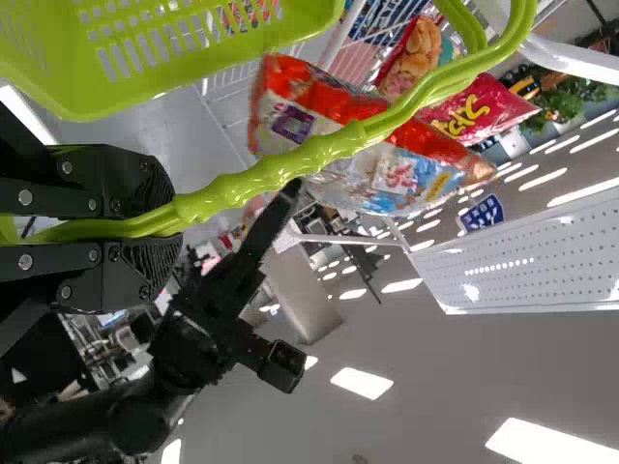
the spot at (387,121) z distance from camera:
16.8 centimetres.
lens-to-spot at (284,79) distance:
29.5 centimetres.
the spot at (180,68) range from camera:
35.2 centimetres.
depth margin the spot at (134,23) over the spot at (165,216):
16.9 centimetres.
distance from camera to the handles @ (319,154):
15.8 centimetres.
